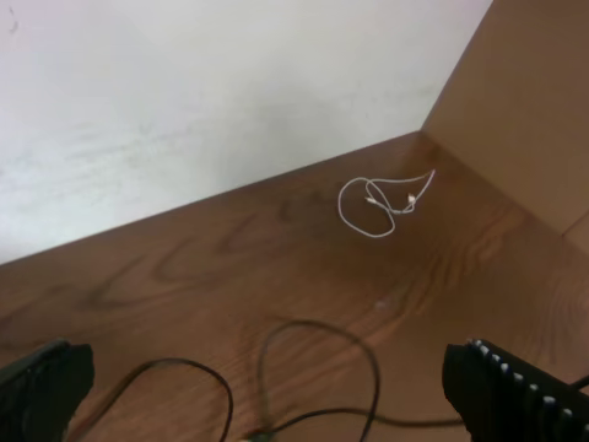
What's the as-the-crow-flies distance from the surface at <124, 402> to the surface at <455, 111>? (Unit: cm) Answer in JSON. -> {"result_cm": 93.6}
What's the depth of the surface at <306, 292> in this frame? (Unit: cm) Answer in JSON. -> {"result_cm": 59.3}
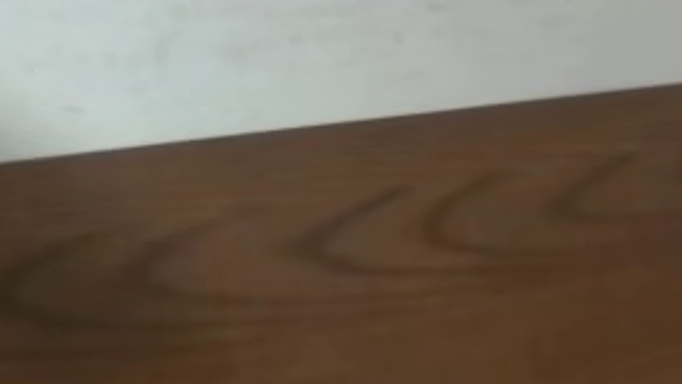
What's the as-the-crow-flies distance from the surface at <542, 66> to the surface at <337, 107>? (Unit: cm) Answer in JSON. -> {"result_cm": 17.0}
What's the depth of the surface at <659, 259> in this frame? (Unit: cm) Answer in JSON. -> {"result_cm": 58.7}
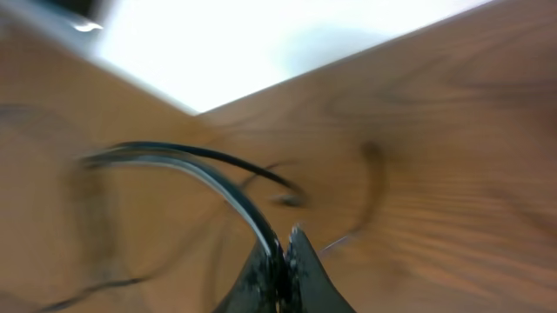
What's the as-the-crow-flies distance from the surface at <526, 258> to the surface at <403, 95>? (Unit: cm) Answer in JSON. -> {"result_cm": 23.8}
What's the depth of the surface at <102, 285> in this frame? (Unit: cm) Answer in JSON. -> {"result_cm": 78.8}
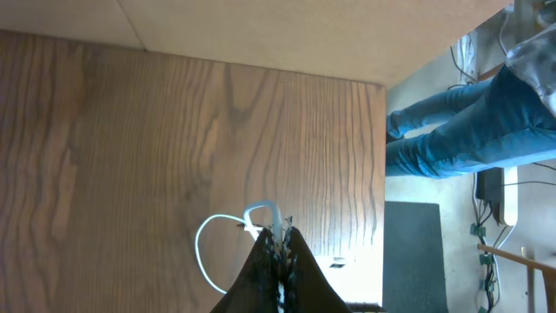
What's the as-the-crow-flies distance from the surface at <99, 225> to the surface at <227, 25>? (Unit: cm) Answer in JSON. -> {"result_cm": 30.8}
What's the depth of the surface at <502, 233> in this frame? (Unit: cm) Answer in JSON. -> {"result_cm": 138.4}
